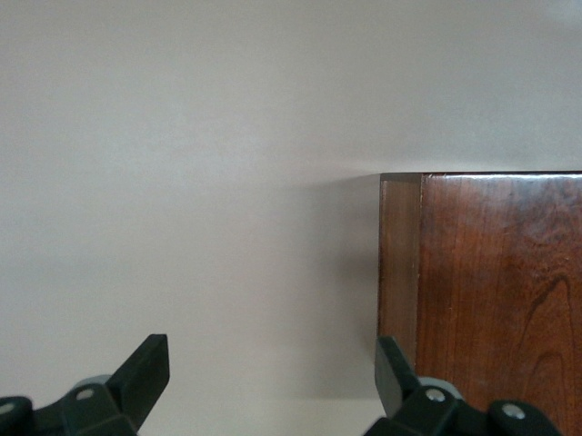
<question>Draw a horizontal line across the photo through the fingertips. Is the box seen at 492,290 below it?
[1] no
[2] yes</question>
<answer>[1] no</answer>
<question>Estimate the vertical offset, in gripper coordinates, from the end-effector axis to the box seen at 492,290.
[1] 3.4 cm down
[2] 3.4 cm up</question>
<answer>[1] 3.4 cm down</answer>
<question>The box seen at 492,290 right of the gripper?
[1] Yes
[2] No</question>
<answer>[1] Yes</answer>
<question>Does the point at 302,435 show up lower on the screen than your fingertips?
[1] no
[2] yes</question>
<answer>[2] yes</answer>
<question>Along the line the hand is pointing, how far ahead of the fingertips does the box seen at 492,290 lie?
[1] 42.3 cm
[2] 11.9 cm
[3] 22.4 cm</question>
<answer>[3] 22.4 cm</answer>
